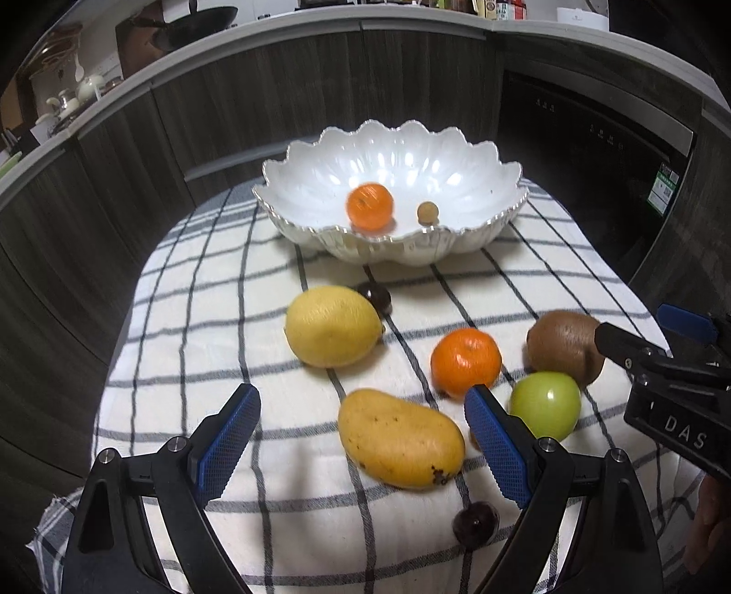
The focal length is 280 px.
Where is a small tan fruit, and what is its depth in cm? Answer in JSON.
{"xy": [427, 212], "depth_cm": 27.1}
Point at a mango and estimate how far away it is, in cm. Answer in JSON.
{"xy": [399, 438], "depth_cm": 13.0}
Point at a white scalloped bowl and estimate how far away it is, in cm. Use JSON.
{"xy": [484, 228], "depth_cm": 18.9}
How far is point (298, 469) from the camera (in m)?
0.15
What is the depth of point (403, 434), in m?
0.13
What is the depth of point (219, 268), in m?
0.28
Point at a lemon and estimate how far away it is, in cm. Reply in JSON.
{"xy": [333, 326], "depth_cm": 16.4}
